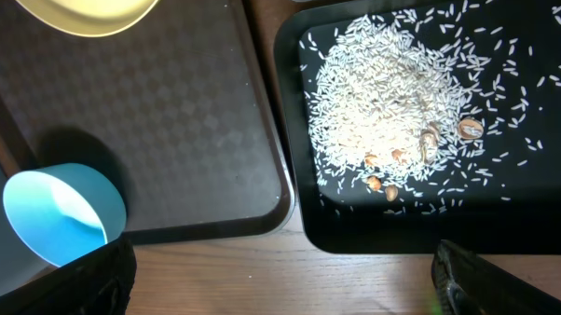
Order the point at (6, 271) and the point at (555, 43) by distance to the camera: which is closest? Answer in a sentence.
Of the point at (6, 271) and the point at (555, 43), the one in front from the camera's view is the point at (555, 43).
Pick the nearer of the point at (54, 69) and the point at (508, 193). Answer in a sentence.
Looking at the point at (54, 69) and the point at (508, 193), the camera sits closer to the point at (508, 193).
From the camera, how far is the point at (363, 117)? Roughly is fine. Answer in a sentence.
The distance between the lens and the point at (363, 117) is 23 cm.
